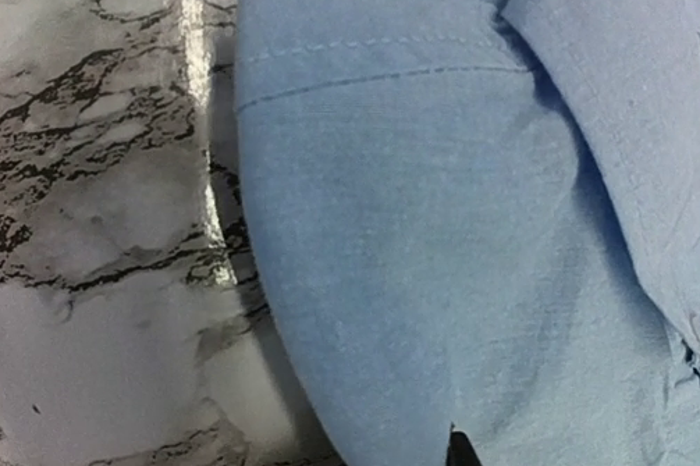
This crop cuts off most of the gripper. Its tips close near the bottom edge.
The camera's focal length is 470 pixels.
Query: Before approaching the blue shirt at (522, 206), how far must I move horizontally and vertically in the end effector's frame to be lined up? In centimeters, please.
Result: It's 2 centimetres right and 5 centimetres up.
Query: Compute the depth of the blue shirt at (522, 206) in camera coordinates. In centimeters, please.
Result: Roughly 10 centimetres from the viewpoint.
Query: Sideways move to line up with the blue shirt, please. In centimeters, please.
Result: Around 2 centimetres right.
